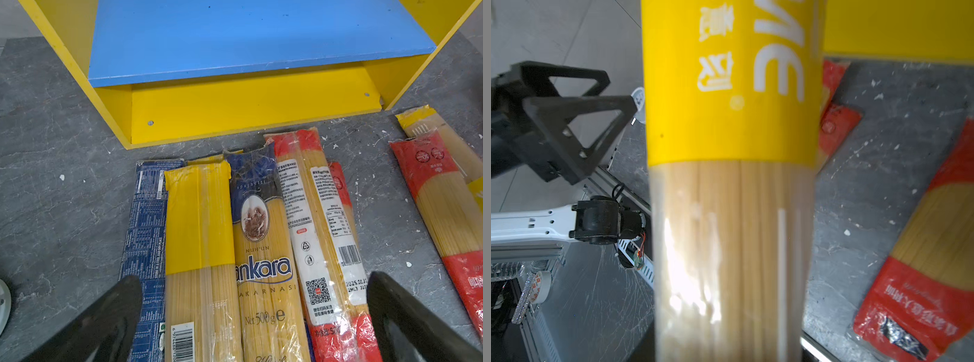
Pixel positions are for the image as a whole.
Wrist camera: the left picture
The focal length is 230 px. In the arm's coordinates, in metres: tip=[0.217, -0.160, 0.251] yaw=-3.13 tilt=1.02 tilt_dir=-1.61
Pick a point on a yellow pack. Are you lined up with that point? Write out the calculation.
Yellow pack: pixel (199, 218)
Where the gripper would land if lowered vertically: (238, 303)
Error right in the picture: about -0.052 m
Error up in the picture: about 0.085 m
Picture right, in the arm's axes = (cos(yaw), sin(yaw)) = (cos(-3.13), sin(-3.13)) = (-1.000, -0.012)
Picture up, in the arm's axes = (-sin(yaw), cos(yaw)) = (0.012, -1.000)
Move = error right * picture right + error up * picture up = -0.052 * (-1.000, -0.012) + 0.085 * (0.012, -1.000) = (0.053, -0.084) m
Goal = tip + move = (0.217, -0.160) + (0.053, -0.084) = (0.270, -0.244) m
Length of the move = sqrt(0.053^2 + (-0.084)^2) = 0.099 m
Lined up (within 0.02 m)? 0.099 >= 0.02, so no
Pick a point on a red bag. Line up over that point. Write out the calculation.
Red bag: pixel (453, 218)
Where the gripper would land if lowered vertically: (238, 303)
Error right in the picture: about 0.320 m
Error up in the picture: about 0.101 m
Picture right, in the arm's axes = (cos(yaw), sin(yaw)) = (cos(-3.13), sin(-3.13)) = (-1.000, -0.012)
Picture up, in the arm's axes = (-sin(yaw), cos(yaw)) = (0.012, -1.000)
Move = error right * picture right + error up * picture up = 0.320 * (-1.000, -0.012) + 0.101 * (0.012, -1.000) = (-0.319, -0.105) m
Goal = tip + move = (0.217, -0.160) + (-0.319, -0.105) = (-0.102, -0.265) m
Length of the move = sqrt((-0.319)^2 + (-0.105)^2) = 0.336 m
Lined up before the move (within 0.02 m)? 0.336 >= 0.02, so no
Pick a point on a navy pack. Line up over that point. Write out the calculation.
Navy pack: pixel (263, 247)
Where the gripper would land if lowered vertically: (238, 303)
Error right in the picture: about 0.028 m
Error up in the picture: about 0.055 m
Picture right, in the arm's axes = (cos(yaw), sin(yaw)) = (cos(-3.13), sin(-3.13)) = (-1.000, -0.012)
Picture up, in the arm's axes = (-sin(yaw), cos(yaw)) = (0.012, -1.000)
Move = error right * picture right + error up * picture up = 0.028 * (-1.000, -0.012) + 0.055 * (0.012, -1.000) = (-0.027, -0.055) m
Goal = tip + move = (0.217, -0.160) + (-0.027, -0.055) = (0.190, -0.215) m
Length of the move = sqrt((-0.027)^2 + (-0.055)^2) = 0.061 m
Lined up before the move (within 0.02 m)? 0.061 >= 0.02, so no
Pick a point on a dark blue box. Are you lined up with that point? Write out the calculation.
Dark blue box: pixel (144, 229)
Where the gripper would land if lowered vertically: (238, 303)
Error right in the picture: about -0.122 m
Error up in the picture: about 0.076 m
Picture right, in the arm's axes = (cos(yaw), sin(yaw)) = (cos(-3.13), sin(-3.13)) = (-1.000, -0.012)
Picture up, in the arm's axes = (-sin(yaw), cos(yaw)) = (0.012, -1.000)
Move = error right * picture right + error up * picture up = -0.122 * (-1.000, -0.012) + 0.076 * (0.012, -1.000) = (0.123, -0.075) m
Goal = tip + move = (0.217, -0.160) + (0.123, -0.075) = (0.340, -0.235) m
Length of the move = sqrt(0.123^2 + (-0.075)^2) = 0.144 m
Lined up (within 0.02 m)? 0.144 >= 0.02, so no
